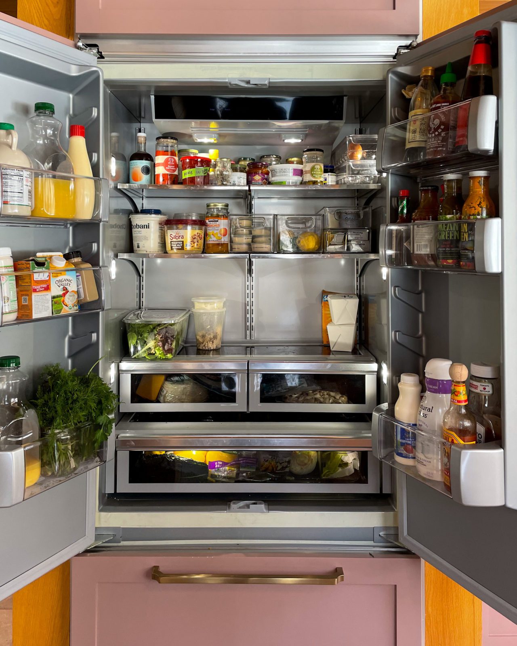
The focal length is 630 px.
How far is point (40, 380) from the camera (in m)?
1.345
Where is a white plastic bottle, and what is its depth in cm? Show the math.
Position in the image: (433, 417)
Edges: (428, 478), (439, 359)
Size in pixels = √((439 − 428)² + (478 − 359)²) = 120 px
Physical size ≈ 22.3 cm
Distance = focal length × physical size / size in pixels = 630 × 22.3 / 120 = 117.1 cm
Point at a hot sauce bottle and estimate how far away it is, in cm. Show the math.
Position in the image: (457, 419)
Edges: (450, 490), (461, 363)
Size in pixels = √((461 − 450)² + (490 − 363)²) = 127 px
Physical size ≈ 22.5 cm
Distance = focal length × physical size / size in pixels = 630 × 22.5 / 127 = 111.6 cm
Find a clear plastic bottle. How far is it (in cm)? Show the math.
Position in the image: (49, 160)
Edges: (40, 103), (58, 216)
Size in pixels = √((58 − 40)² + (216 − 103)²) = 114 px
Physical size ≈ 23.2 cm
Distance = focal length × physical size / size in pixels = 630 × 23.2 / 114 = 128.2 cm
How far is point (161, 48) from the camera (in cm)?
138.8
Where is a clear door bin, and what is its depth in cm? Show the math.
Position in the image: (441, 460)
Edges: (371, 429), (503, 490)
Size in pixels = √((503 − 371)² + (490 − 429)²) = 145 px
Physical size ≈ 25.8 cm
Distance = focal length × physical size / size in pixels = 630 × 25.8 / 145 = 112.1 cm
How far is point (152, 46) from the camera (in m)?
1.388
